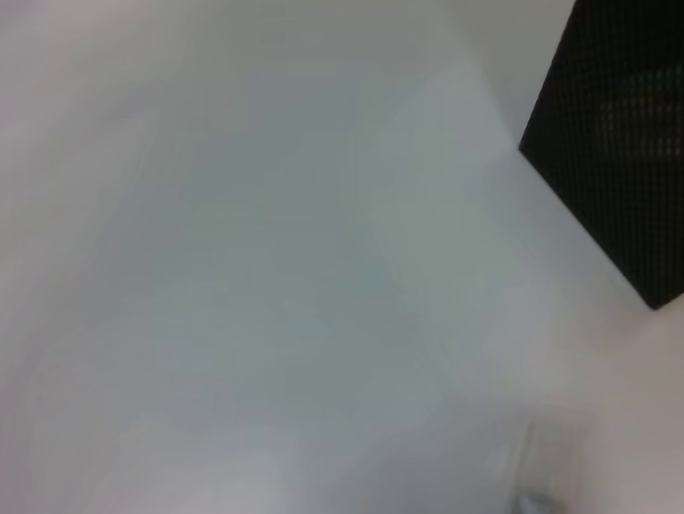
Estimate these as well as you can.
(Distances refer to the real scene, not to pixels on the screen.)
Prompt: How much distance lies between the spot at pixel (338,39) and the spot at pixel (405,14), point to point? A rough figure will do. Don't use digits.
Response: Twenty-seven millimetres

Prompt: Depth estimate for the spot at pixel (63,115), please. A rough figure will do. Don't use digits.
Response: Two hundred fifty millimetres

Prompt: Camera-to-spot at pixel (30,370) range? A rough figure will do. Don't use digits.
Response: Two hundred twenty-two millimetres

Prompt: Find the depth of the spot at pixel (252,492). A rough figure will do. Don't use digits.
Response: Two hundred six millimetres

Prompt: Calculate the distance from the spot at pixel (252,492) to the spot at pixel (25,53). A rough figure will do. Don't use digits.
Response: One hundred eighty-two millimetres

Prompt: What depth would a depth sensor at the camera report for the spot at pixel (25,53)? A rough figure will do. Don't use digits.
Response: Two hundred fifty-nine millimetres

